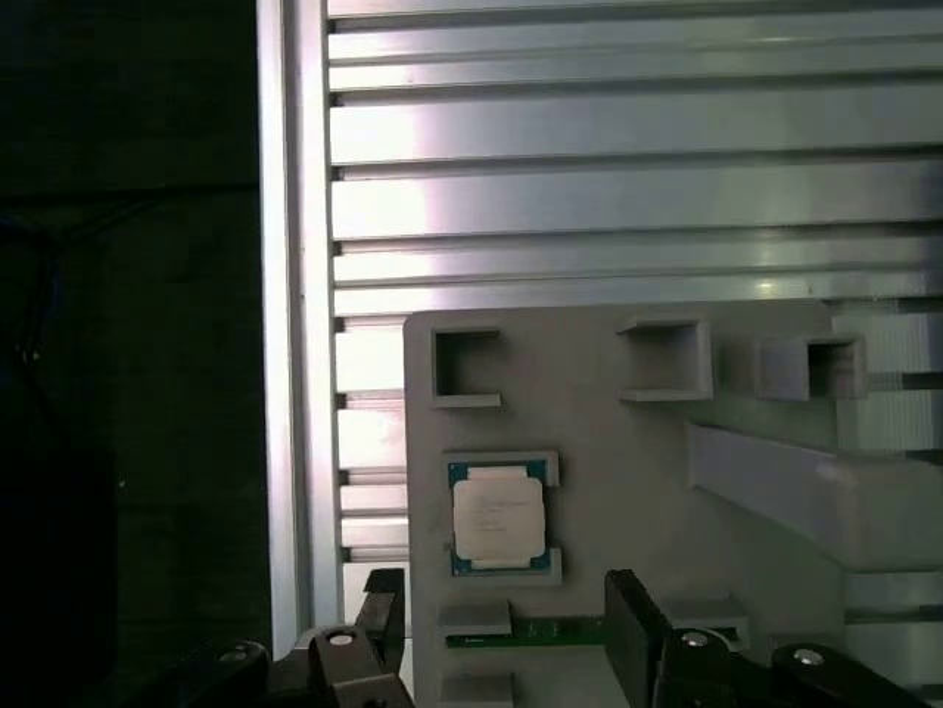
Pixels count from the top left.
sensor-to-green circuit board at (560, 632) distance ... 11.0 inches
